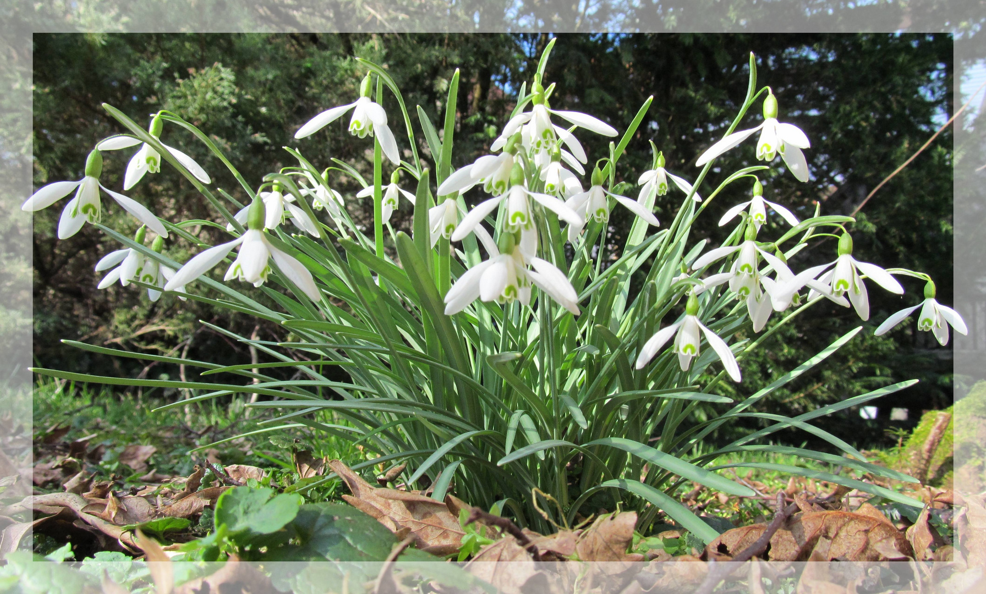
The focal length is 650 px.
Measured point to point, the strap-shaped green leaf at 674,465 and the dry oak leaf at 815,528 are 1.5 inches apart.
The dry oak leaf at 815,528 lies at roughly 6.5 inches from the camera.
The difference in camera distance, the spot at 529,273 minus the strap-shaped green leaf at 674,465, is -0.9 inches.
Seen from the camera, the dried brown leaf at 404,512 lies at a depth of 6.8 inches.
